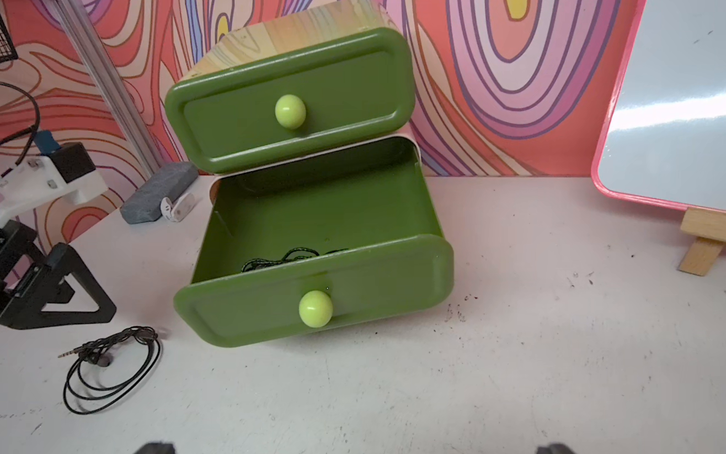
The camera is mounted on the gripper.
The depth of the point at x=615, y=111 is 14.1 inches.
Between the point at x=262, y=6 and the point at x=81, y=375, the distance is 20.5 inches.
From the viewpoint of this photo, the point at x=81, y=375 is 15.6 inches away.
